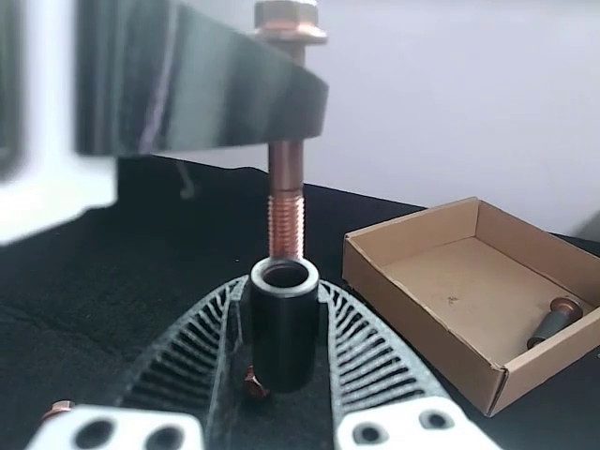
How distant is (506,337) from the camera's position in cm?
30.0

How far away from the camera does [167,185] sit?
1.716 feet

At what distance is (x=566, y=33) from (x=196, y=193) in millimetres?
397

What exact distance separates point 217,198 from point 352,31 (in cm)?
23.0

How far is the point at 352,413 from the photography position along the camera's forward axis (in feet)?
0.262

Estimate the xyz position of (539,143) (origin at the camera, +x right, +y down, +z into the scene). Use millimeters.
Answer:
(230, -71, 402)

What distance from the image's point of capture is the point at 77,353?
1.000ft

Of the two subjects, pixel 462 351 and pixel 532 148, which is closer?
pixel 462 351

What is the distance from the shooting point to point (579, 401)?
0.258 metres

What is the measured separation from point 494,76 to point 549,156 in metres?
0.093

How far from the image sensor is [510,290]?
0.345m

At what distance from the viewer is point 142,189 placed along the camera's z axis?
51.0 cm

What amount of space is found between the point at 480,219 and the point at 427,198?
0.255 ft

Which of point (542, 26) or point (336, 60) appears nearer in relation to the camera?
point (542, 26)

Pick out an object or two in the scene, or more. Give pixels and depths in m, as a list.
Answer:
- black sleeve (279, 323): 0.117 m

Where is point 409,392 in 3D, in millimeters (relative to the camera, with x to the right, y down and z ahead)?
(23, 34, 85)

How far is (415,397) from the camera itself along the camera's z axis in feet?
0.275
